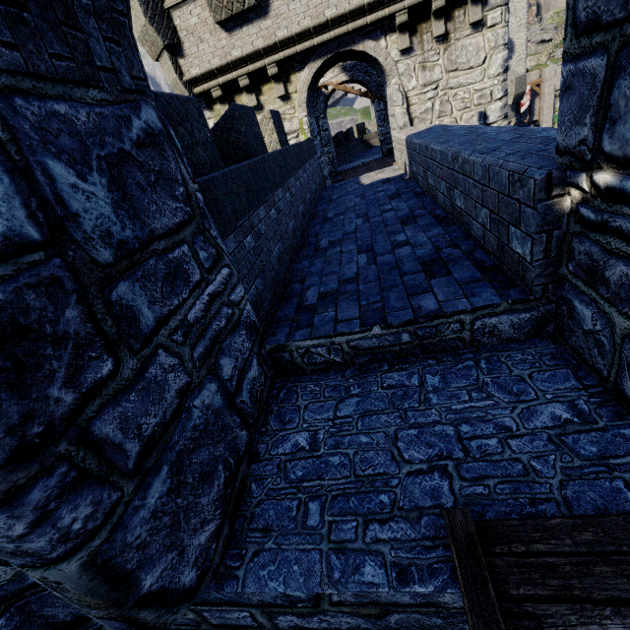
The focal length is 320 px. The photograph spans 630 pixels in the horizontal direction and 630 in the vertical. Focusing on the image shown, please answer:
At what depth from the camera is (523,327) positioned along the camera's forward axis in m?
2.93

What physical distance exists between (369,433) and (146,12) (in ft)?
41.7

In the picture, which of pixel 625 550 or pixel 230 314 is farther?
pixel 230 314

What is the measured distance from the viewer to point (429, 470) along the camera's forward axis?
2.24 m

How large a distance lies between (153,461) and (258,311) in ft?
6.67

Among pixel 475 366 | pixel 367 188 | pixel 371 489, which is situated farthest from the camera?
pixel 367 188

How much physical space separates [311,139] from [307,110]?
102 cm

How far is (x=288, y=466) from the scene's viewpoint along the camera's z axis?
2596 mm

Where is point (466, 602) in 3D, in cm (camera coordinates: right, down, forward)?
(75, 144, 157)

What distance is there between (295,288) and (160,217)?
2.45 metres

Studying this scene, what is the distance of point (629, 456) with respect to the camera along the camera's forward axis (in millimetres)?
1952

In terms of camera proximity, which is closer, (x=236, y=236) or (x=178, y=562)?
(x=178, y=562)

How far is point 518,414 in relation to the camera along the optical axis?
239 centimetres

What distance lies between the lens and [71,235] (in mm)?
1501

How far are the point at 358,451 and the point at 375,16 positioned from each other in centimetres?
1165

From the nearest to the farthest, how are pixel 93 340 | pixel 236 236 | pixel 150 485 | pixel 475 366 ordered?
pixel 93 340 → pixel 150 485 → pixel 475 366 → pixel 236 236

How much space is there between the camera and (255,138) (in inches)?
267

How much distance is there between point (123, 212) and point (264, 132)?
8.27m

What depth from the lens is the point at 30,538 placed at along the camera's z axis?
1.21 m

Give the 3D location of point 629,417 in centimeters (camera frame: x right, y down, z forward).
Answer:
(214, 70, 214)

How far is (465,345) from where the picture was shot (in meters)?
3.10

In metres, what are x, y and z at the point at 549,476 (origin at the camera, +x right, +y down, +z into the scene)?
(1.48, 1.02, 1.98)

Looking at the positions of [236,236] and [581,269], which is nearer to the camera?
[581,269]
